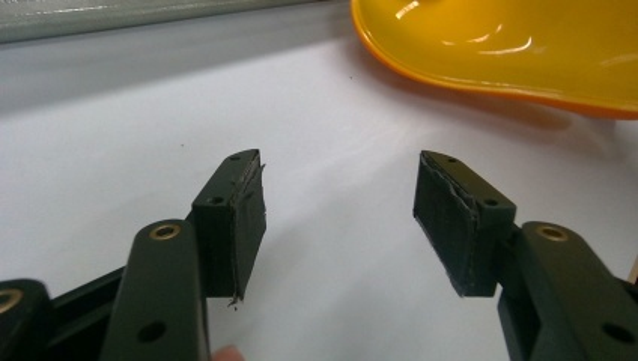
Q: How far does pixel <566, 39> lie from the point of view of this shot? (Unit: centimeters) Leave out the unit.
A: 23.0
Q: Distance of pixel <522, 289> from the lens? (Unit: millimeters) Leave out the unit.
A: 69
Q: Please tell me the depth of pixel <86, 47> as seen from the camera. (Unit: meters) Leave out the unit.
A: 0.160
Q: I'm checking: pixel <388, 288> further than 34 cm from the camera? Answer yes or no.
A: no
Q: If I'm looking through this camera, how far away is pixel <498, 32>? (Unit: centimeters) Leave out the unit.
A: 24.7
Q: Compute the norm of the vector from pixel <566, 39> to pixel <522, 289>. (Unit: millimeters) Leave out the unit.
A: 243
